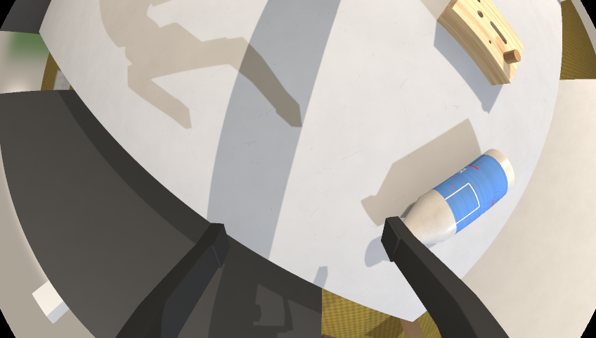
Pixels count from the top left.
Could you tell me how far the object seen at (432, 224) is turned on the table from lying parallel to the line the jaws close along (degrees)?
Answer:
27
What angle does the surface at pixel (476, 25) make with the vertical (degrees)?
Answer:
90
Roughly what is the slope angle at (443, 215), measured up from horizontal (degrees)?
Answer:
32
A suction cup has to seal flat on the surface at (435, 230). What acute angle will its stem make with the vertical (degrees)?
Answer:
28
